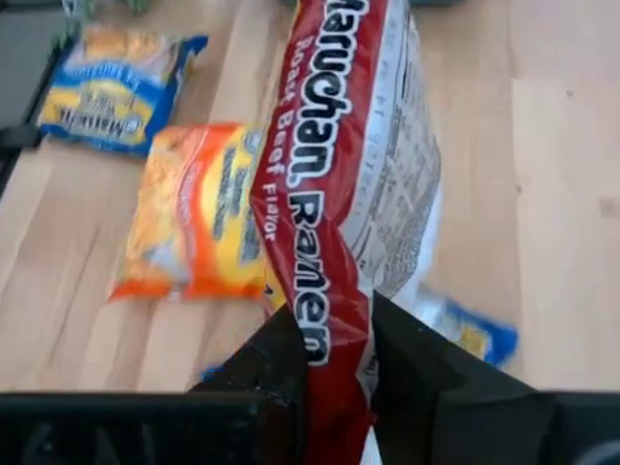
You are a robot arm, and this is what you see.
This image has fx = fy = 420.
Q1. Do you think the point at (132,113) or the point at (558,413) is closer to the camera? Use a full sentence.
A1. Between the point at (132,113) and the point at (558,413), the one more in the foreground is the point at (558,413).

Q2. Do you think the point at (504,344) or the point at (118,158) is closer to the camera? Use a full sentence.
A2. Between the point at (504,344) and the point at (118,158), the one more in the foreground is the point at (504,344).

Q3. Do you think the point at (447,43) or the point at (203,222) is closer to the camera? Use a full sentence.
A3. Between the point at (447,43) and the point at (203,222), the one more in the foreground is the point at (203,222).

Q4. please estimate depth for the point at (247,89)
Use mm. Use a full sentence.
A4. From the lens, the point at (247,89) is about 348 millimetres away.

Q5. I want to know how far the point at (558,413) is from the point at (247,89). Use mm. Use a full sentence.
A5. The estimated distance from the point at (247,89) to the point at (558,413) is 347 millimetres.

